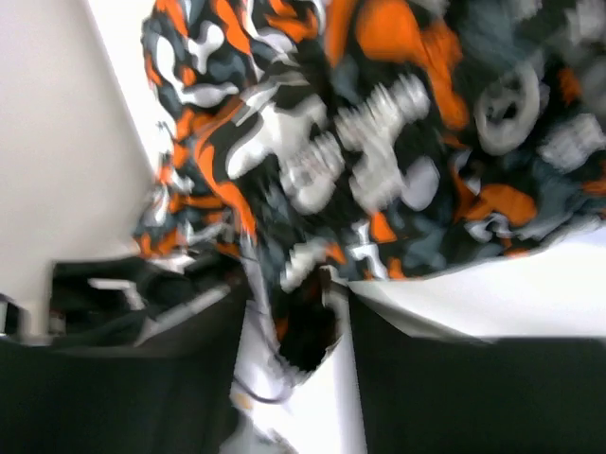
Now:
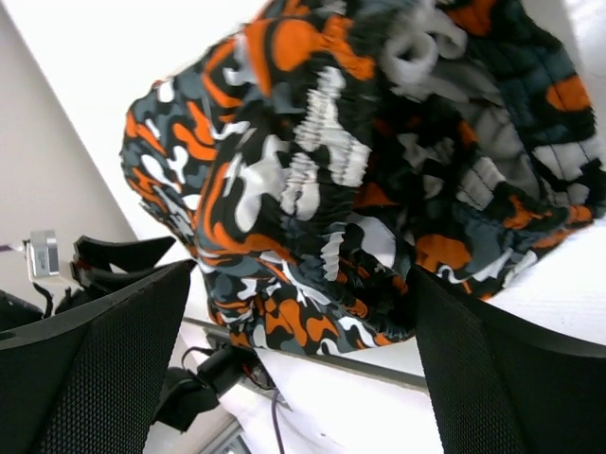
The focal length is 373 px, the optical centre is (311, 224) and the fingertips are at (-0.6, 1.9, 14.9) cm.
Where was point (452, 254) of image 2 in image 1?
[517, 207]
